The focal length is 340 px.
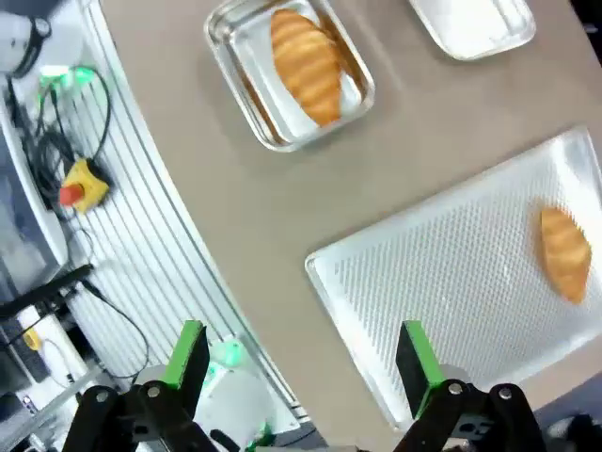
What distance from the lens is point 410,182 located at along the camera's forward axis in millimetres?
371

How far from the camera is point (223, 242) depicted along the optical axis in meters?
0.426

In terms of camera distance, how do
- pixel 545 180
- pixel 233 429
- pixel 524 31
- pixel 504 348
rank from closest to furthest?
1. pixel 524 31
2. pixel 545 180
3. pixel 504 348
4. pixel 233 429

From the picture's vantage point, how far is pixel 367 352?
427mm

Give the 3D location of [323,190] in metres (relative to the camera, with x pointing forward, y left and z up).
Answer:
(0.391, -0.025, 0.049)

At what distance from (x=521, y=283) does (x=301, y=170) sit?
0.315 m

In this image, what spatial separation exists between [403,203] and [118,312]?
0.627 meters

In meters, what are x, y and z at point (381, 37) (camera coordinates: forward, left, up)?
(0.337, -0.091, 0.223)

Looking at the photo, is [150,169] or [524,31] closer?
[524,31]

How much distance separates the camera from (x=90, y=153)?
1.930 ft

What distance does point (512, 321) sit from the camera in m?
0.384

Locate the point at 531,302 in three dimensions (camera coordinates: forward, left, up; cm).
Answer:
(37.4, -30.6, -9.3)

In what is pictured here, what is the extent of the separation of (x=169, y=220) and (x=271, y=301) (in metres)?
0.274

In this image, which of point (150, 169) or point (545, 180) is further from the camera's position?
point (150, 169)

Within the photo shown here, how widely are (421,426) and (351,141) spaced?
1.100ft

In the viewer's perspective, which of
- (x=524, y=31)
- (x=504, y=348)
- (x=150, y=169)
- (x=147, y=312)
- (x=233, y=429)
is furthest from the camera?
(x=147, y=312)

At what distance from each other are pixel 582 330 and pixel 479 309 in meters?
0.196

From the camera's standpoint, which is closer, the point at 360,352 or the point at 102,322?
the point at 360,352

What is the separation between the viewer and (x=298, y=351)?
44.6 centimetres

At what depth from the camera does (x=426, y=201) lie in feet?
1.210

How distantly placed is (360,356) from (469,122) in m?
0.323

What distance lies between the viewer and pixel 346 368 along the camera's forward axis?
441 millimetres

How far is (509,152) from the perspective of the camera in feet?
1.119
